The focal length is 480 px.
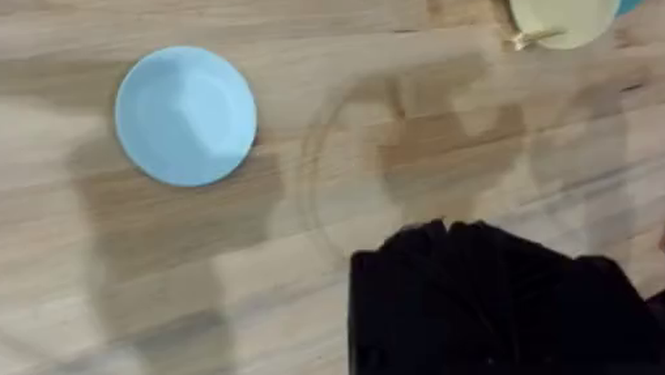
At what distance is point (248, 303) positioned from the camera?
453 millimetres

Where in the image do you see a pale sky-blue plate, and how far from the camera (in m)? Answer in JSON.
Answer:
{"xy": [186, 115], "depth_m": 0.405}

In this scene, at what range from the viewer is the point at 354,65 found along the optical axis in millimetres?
479

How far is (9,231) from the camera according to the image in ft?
1.18

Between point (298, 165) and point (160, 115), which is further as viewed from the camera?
point (298, 165)

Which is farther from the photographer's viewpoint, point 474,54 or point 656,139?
point 656,139

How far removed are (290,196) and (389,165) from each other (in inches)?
4.66

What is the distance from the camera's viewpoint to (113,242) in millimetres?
393

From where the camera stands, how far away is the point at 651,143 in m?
0.73

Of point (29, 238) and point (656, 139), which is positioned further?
point (656, 139)

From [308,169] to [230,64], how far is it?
0.397ft

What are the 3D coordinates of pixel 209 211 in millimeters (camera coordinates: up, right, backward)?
(-21, -110, -427)

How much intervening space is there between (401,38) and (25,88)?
343 mm

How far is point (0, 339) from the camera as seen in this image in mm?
363

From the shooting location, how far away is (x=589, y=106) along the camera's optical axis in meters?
0.65

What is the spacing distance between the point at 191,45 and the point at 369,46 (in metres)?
0.18

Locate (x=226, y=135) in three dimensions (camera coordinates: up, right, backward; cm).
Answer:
(4.6, -9.3, -42.2)

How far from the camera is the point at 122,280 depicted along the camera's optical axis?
15.72 inches
